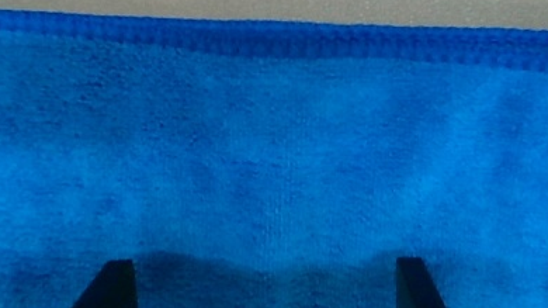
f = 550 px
Q1. tool tip to the towel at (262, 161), distance please
In cm, please.
A1. 4.0

